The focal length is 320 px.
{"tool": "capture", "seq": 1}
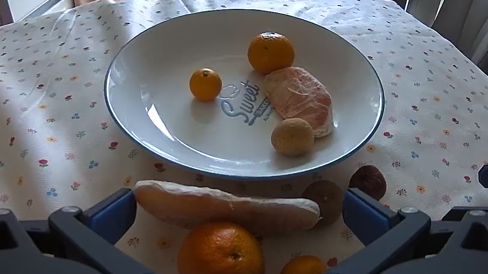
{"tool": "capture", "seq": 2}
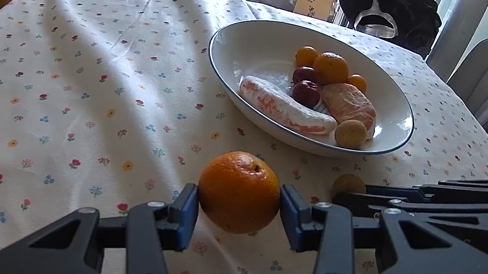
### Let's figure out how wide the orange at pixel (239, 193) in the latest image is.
roughly 4 centimetres

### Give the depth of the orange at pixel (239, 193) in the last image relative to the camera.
roughly 13 centimetres

